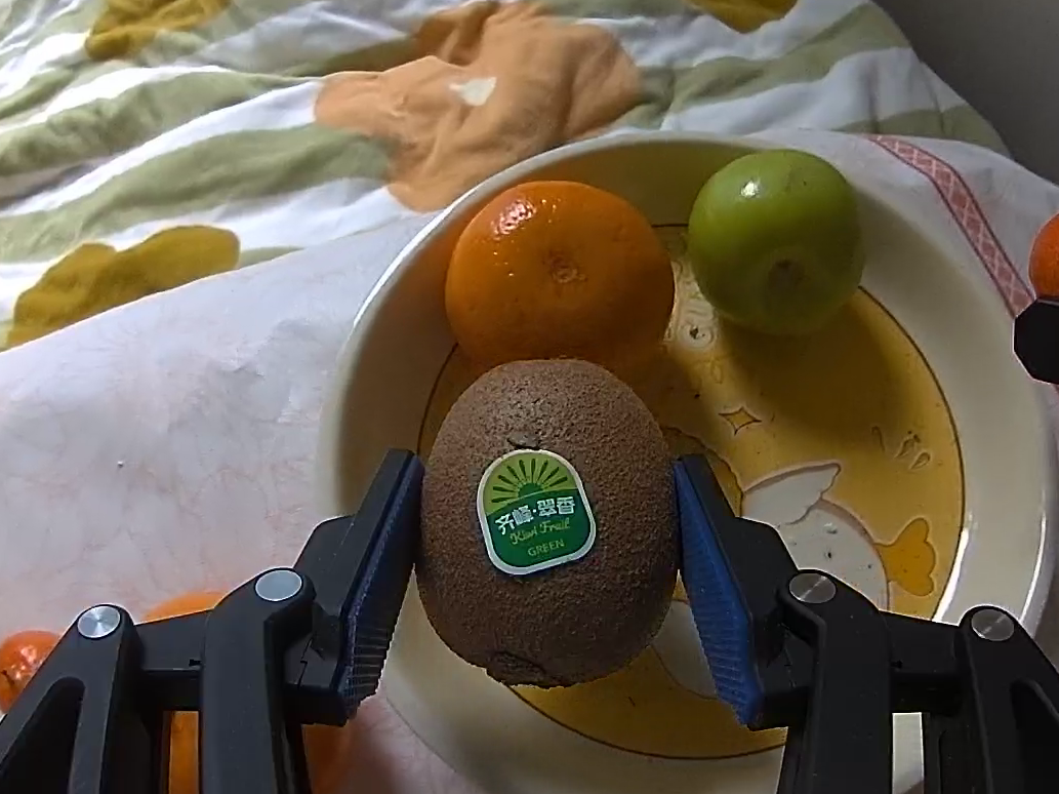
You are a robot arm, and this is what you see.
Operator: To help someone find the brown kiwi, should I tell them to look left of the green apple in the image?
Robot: Yes
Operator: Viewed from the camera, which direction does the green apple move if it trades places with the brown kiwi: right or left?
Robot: Left
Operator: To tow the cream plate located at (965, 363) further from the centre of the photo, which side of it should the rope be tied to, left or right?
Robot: Right
